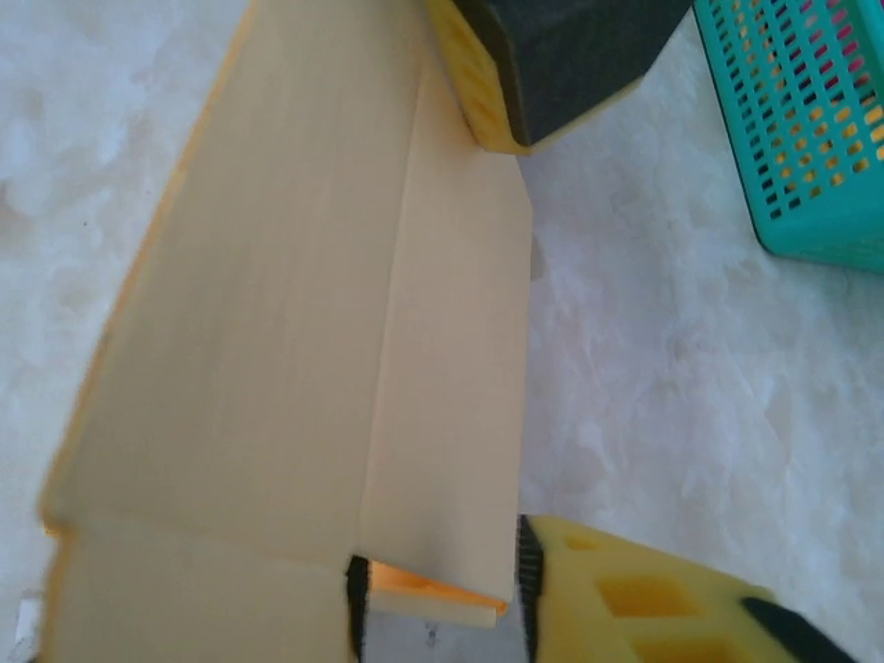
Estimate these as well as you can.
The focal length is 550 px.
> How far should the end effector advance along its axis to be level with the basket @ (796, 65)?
290 millimetres.
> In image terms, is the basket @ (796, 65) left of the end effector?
no
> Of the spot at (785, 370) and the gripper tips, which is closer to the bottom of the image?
The gripper tips.
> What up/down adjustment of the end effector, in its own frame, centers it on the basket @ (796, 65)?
Up 79 millimetres.
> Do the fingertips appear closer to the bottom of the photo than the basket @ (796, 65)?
Yes.
